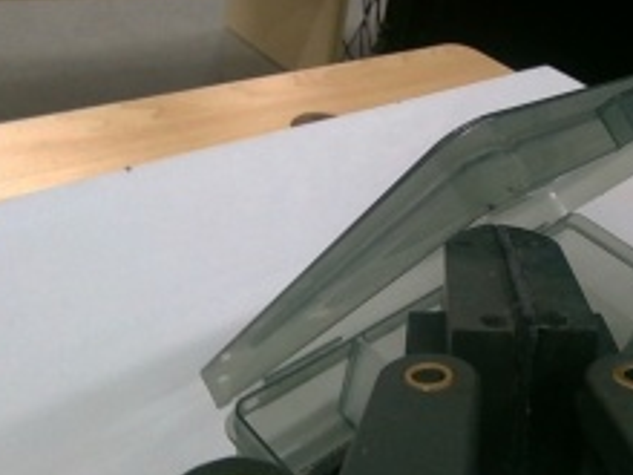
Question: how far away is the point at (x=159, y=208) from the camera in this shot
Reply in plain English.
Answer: Roughly 32.3 centimetres.

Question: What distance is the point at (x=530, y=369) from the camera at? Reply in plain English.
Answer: Maybe 7.2 centimetres.

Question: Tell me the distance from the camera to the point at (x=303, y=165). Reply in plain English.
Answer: Approximately 37.0 centimetres.

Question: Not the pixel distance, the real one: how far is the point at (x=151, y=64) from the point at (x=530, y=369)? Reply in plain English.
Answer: ~209.3 centimetres

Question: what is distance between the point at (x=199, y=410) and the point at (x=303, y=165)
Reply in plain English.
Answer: About 17.6 centimetres apart.

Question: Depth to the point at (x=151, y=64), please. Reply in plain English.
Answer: The depth is 203.0 centimetres.

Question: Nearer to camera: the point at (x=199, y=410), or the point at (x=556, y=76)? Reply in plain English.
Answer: That's the point at (x=199, y=410).

